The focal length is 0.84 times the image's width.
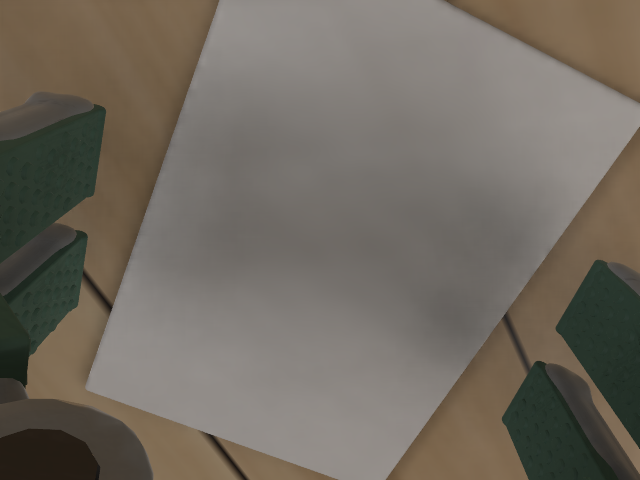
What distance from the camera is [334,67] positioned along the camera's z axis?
123 millimetres

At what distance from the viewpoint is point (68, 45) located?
0.12 meters

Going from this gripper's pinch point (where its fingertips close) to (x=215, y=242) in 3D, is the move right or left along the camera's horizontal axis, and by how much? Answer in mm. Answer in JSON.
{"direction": "left", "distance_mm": 29}

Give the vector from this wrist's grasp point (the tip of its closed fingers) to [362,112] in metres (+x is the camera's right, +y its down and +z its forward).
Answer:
(0.008, -0.040, -0.002)

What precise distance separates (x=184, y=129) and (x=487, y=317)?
0.09m

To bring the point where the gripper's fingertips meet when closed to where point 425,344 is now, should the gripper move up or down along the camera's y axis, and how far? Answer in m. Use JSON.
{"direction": "down", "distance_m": 0.020}

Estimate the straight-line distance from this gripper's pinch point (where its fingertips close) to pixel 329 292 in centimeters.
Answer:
1.9

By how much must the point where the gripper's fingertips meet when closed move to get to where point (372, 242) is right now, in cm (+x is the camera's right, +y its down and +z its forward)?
(1.2, -0.9, 1.2)

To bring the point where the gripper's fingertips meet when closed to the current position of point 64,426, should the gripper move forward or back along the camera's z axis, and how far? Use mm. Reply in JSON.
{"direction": "back", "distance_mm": 89}

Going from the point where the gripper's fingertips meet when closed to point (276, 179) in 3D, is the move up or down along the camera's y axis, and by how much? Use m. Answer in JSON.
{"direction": "up", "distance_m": 0.025}

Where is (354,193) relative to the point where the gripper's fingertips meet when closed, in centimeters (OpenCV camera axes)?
(0.7, -2.1, 0.7)

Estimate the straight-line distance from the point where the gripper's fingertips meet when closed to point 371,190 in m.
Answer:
0.03

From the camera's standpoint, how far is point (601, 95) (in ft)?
0.41

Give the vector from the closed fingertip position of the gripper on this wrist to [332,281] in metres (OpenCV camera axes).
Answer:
(0.001, 0.001, 0.017)

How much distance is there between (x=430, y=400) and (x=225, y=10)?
0.12 m

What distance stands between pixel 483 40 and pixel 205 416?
13.1 cm

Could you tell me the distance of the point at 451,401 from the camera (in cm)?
16.6

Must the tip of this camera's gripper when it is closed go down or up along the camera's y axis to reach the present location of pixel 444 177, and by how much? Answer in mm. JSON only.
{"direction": "up", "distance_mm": 25}

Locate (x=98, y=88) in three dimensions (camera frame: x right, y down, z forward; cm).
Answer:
(-5.3, -3.6, 12.9)

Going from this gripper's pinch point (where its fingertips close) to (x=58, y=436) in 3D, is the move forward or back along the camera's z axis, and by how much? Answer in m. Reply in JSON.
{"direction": "back", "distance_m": 0.090}
